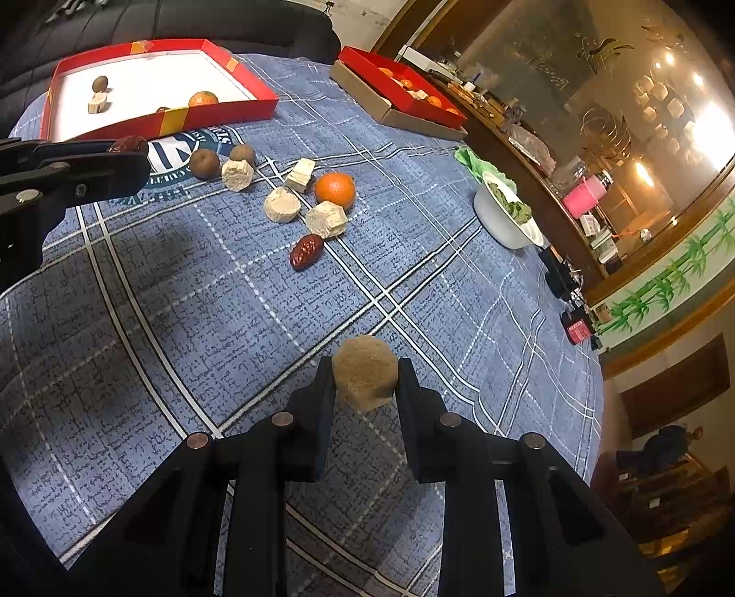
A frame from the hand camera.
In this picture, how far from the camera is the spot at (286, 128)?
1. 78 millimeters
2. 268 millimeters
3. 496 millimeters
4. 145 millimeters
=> 2. 268 millimeters
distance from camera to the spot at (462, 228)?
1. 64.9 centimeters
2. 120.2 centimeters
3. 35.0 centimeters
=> 3. 35.0 centimeters
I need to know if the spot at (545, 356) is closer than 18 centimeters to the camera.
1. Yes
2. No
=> 2. No
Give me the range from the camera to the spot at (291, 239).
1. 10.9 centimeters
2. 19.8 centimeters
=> 2. 19.8 centimeters
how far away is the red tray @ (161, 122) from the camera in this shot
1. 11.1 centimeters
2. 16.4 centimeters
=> 2. 16.4 centimeters
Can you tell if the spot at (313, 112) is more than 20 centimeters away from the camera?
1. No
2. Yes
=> 2. Yes
